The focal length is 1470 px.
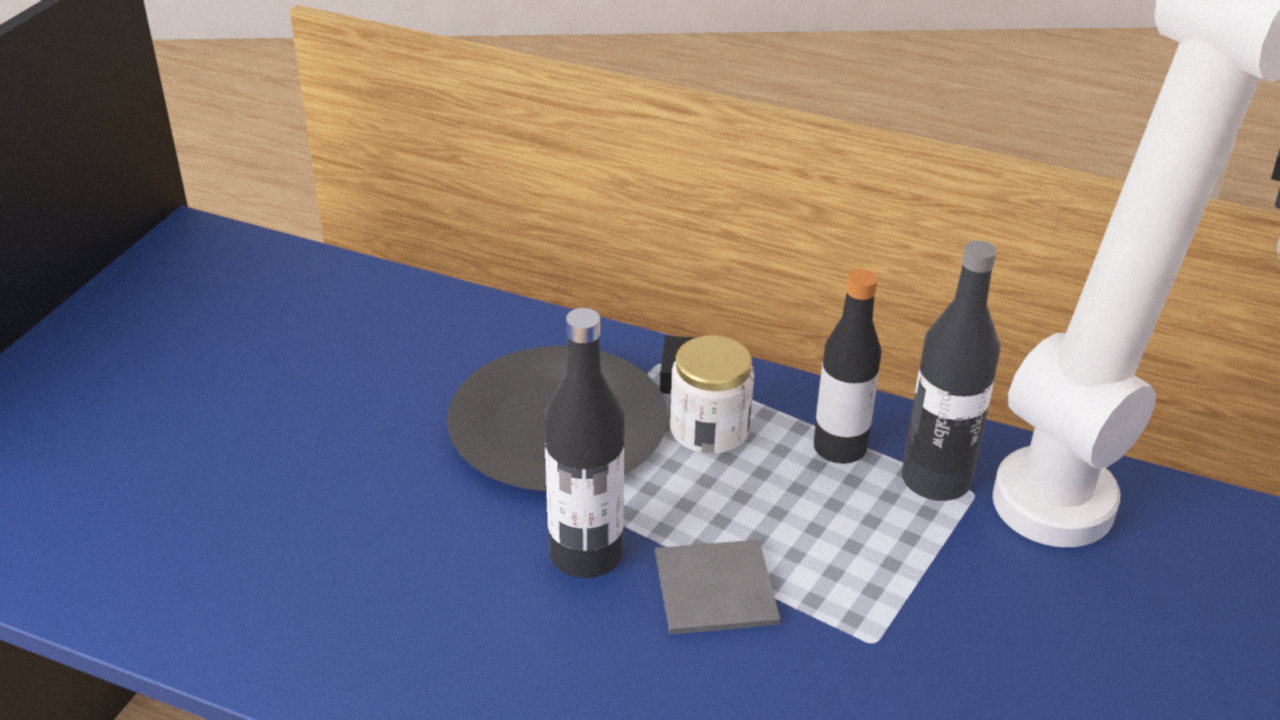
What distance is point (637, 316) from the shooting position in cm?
223.8

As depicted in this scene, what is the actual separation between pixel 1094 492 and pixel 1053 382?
0.533 feet

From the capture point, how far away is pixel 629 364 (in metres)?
1.72

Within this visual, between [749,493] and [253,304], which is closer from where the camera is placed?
[749,493]

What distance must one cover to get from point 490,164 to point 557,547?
34.09 inches

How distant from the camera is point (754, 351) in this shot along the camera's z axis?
218.8cm

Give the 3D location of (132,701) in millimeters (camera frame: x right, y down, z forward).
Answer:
(-757, 509, 2187)

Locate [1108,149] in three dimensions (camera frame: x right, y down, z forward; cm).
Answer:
(110.9, -49.8, 346.9)

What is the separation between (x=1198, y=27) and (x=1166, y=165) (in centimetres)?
12.4

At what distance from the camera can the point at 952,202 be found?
190.8cm

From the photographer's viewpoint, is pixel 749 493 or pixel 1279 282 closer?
pixel 749 493

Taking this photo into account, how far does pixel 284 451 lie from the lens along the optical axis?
5.306 ft

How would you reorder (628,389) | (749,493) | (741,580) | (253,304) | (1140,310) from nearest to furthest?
(1140,310) < (741,580) < (749,493) < (628,389) < (253,304)

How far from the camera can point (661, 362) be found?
1.69 meters

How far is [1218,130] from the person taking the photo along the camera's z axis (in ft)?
4.21

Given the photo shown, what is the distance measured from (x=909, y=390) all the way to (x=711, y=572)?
737mm

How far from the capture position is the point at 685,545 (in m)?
1.50

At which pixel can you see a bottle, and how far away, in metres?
[584, 459], 1.375 metres
